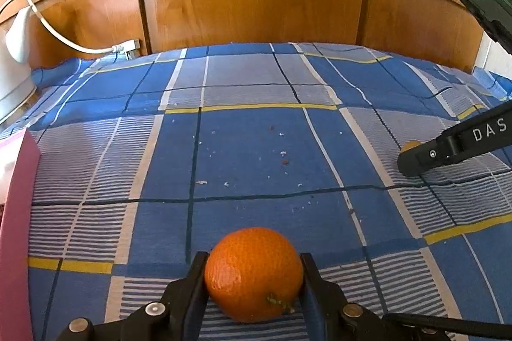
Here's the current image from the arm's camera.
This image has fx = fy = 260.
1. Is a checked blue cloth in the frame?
yes
